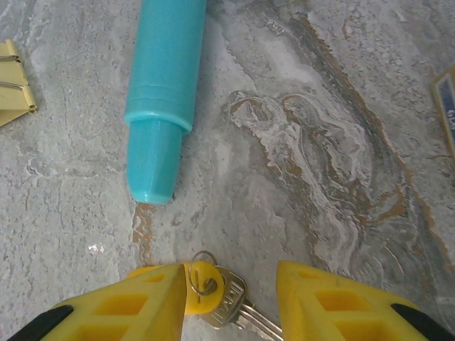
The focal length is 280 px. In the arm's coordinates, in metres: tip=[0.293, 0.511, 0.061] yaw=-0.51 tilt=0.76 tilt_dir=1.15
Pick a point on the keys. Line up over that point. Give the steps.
Keys: at (227, 304)
Spot straight below the gripper: (238, 271)
Gap right in the picture ≈ -0.005 m
Gap up in the picture ≈ -0.014 m
Picture right, in the arm's axes = (cos(yaw), sin(yaw)) = (cos(-0.51), sin(-0.51)) = (0.873, -0.488)
Picture up, in the arm's axes = (-sin(yaw), cos(yaw)) = (0.488, 0.873)
Move = gap right × picture right + gap up × picture up = -0.005 × (0.873, -0.488) + (-0.014) × (0.488, 0.873) = (-0.011, -0.010) m
New position = tip + move = (0.293, 0.511) + (-0.011, -0.010) = (0.282, 0.501) m
Distance to move = √((-0.011)² + (-0.010)²) = 0.015 m
Already lined up (within 0.02 m)? 0.015 < 0.02, so yes
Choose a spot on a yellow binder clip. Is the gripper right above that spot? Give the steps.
Yellow binder clip: at (14, 84)
Spot straight below the gripper: (238, 271)
Gap right in the picture ≈ -0.124 m
Gap up in the picture ≈ 0.103 m
Picture right, in the arm's axes = (cos(yaw), sin(yaw)) = (cos(-0.51), sin(-0.51)) = (0.873, -0.488)
Picture up, in the arm's axes = (-sin(yaw), cos(yaw)) = (0.488, 0.873)
Move = gap right × picture right + gap up × picture up = -0.124 × (0.873, -0.488) + 0.103 × (0.488, 0.873) = (-0.058, 0.150) m
New position = tip + move = (0.293, 0.511) + (-0.058, 0.150) = (0.235, 0.661) m
Distance to move = √((-0.058)² + 0.150²) = 0.161 m
Lined up (within 0.02 m)? 0.161 ≥ 0.02, so no
